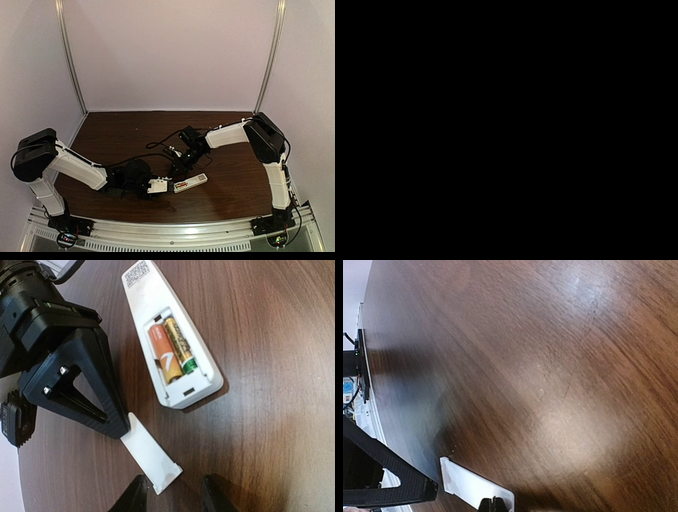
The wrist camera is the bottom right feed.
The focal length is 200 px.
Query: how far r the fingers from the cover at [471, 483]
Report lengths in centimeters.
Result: 2cm
